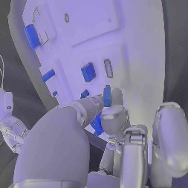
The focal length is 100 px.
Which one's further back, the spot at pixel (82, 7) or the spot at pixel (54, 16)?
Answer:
The spot at pixel (54, 16) is the more distant one.
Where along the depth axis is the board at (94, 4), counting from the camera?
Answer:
Approximately 4.6 inches.
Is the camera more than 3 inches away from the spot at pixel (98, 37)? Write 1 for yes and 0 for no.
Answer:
1
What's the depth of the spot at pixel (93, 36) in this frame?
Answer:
Depth: 5.6 inches.
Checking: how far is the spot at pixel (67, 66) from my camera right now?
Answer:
The spot at pixel (67, 66) sits about 9.5 inches away.
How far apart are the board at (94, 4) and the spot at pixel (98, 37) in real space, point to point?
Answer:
Close to 1.6 inches.
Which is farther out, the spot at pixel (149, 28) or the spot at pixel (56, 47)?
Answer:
The spot at pixel (56, 47) is further away.
